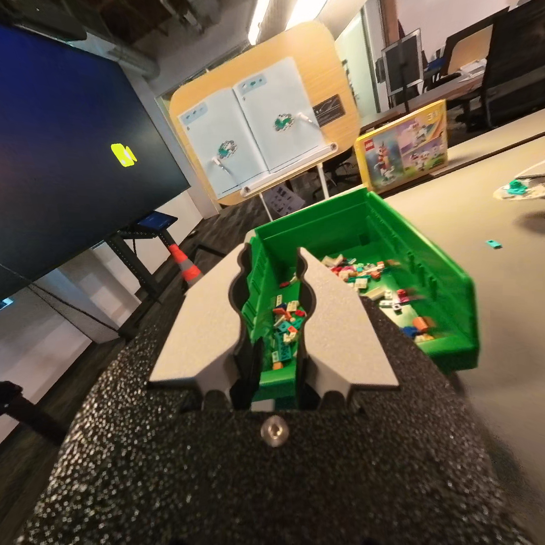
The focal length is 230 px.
Which is more close to camera, the green bin at (x=442, y=262) or point (x=246, y=220)?
green bin at (x=442, y=262)
Estimate the distance between the camera and point (x=421, y=68). Give it in m. Digits only.
1.670
Using depth, how far is the green bin at (x=442, y=262) from point (x=475, y=415)? Give it in m. Digits only.
0.121
quick q: point (x=292, y=159) under 0.2 metres from the cam?
No
Please give distance of point (x=106, y=5) from point (x=292, y=159). Give it in m. Digits only.
4.490
Camera-to-point (x=106, y=5) range? Give it in m. Digits only.
2.879
Which is the more faraway one, point (x=475, y=415) or point (x=475, y=72)?
point (x=475, y=72)
